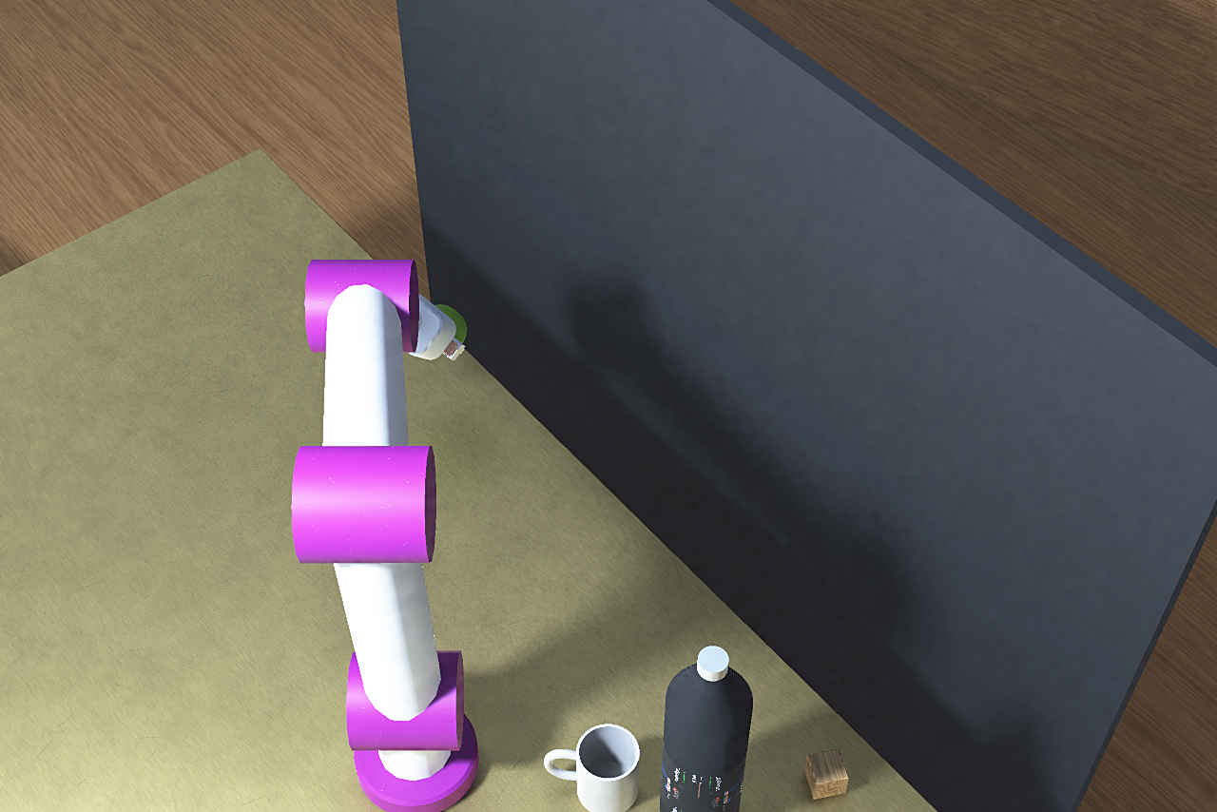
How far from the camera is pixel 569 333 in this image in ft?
8.776

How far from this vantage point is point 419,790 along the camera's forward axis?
1.839 metres

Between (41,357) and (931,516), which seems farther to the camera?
(41,357)

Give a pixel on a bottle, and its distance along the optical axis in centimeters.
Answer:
(705, 736), 165.8 centimeters

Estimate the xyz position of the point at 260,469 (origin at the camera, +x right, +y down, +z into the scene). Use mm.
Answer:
(-448, 81, 2167)

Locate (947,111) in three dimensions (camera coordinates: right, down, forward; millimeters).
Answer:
(810, -703, 4025)

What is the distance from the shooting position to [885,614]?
2.311 metres

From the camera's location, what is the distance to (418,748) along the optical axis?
177.4 centimetres

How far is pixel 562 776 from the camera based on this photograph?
1.863m

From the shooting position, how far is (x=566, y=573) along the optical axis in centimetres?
206.4

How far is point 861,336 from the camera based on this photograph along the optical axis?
6.616 feet

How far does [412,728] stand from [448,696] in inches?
1.99

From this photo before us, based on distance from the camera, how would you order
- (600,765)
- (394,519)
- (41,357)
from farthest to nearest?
1. (41,357)
2. (600,765)
3. (394,519)

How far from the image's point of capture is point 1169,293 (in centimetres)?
364.4

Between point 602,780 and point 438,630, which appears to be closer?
point 602,780

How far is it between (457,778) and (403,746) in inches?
4.27

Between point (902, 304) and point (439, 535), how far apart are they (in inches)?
25.13

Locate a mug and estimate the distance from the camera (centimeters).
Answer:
[602, 768], 189.1 centimeters

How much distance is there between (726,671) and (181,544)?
0.796 meters
